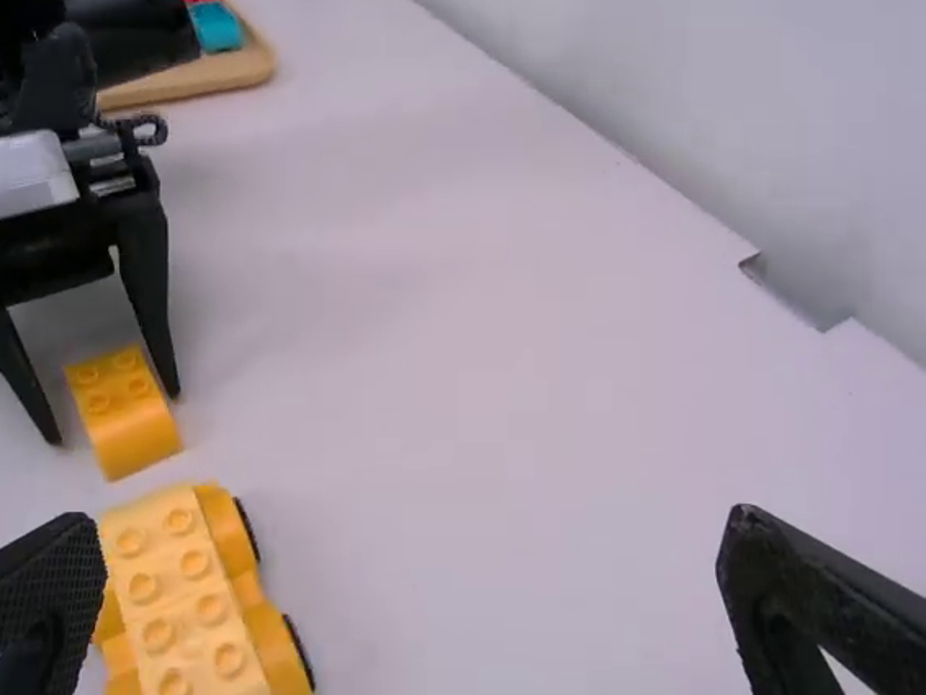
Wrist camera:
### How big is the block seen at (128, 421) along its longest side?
approx. 0.052 meters

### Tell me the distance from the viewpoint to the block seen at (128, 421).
approx. 0.260 meters

